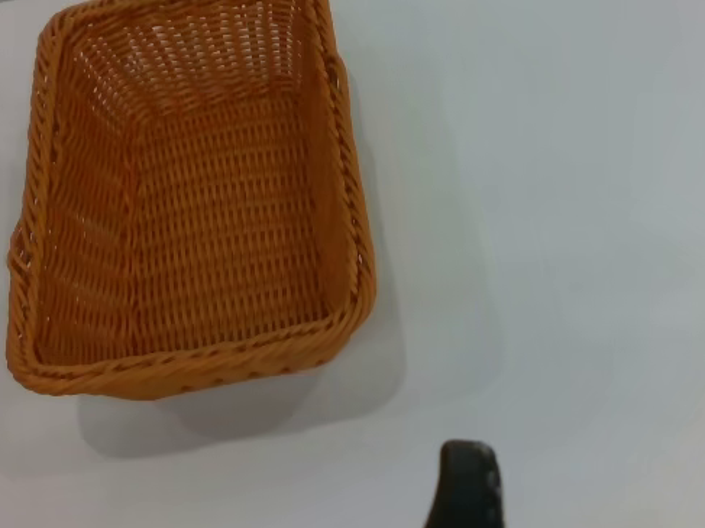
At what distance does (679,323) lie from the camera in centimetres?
51.8

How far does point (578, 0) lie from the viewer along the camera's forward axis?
67.0 centimetres

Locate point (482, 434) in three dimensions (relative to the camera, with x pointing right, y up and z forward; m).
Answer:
(0.074, -0.097, 0.500)

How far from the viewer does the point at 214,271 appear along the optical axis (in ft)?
1.95

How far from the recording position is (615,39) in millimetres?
644

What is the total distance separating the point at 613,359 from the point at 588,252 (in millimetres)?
75

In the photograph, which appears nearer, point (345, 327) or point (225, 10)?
point (345, 327)

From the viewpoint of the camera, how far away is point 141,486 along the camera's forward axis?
0.52 metres

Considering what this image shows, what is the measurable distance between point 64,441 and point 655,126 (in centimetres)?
43.4

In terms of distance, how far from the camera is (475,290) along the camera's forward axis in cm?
55.0

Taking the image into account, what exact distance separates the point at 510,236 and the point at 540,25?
0.632 feet

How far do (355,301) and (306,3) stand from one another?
243 millimetres

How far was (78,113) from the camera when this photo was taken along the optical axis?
0.62 meters

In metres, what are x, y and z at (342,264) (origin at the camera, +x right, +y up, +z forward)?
(-0.006, 0.000, 0.501)

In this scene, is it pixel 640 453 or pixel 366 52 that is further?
pixel 366 52

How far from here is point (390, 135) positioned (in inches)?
24.68

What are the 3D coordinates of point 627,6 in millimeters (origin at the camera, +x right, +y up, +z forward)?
(207, 194, 660)

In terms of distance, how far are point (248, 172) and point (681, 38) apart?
32.8 centimetres

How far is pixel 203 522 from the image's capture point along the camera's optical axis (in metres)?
0.50

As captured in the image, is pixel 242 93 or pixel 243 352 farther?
pixel 242 93

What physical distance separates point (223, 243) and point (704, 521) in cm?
34.2
